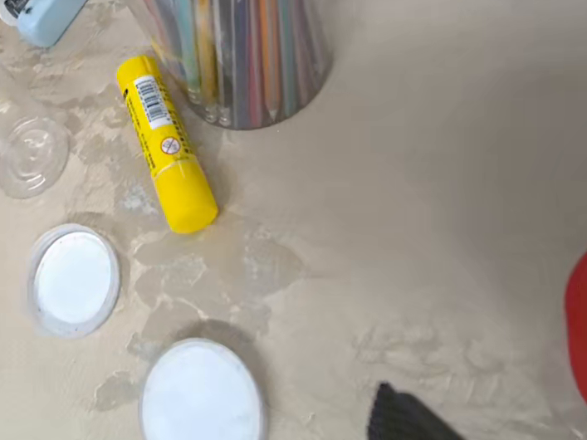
Report the depth value at the spot at pixel (365, 359). Use centimetres. Answer in a sentence.
That's 26.8 cm.
Report the depth value at the spot at pixel (29, 428). Use centimetres. Answer in a sentence.
That's 27.4 cm.
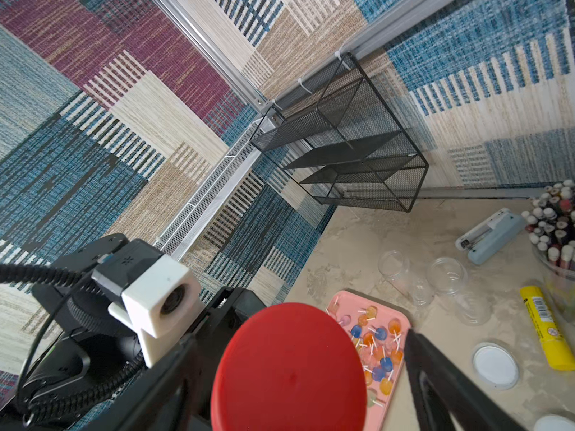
Report the depth value at the spot at pixel (60, 29). Use centimetres. Answer in a sentence.
That's 55.0 cm.
Report the depth value at the spot at pixel (169, 397). Use centimetres. Answer in a sentence.
That's 8.1 cm.
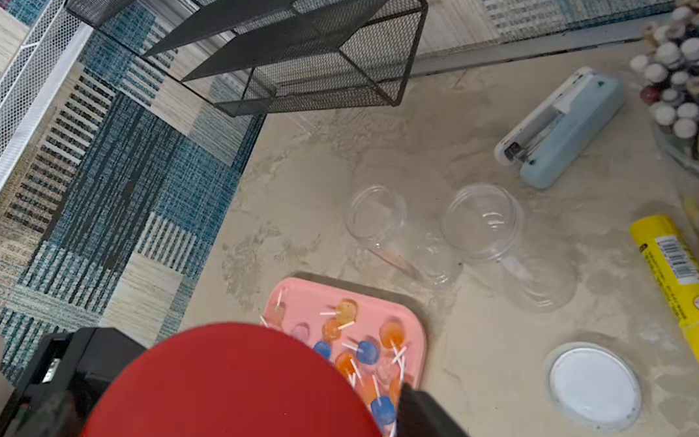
Report the depth value at the spot at pixel (91, 425). Use centimetres. Answer in a sentence.
That's 7.9 cm.
Report the depth value at the spot at pixel (625, 280). Use centimetres. Answer in a sentence.
That's 39.6 cm.
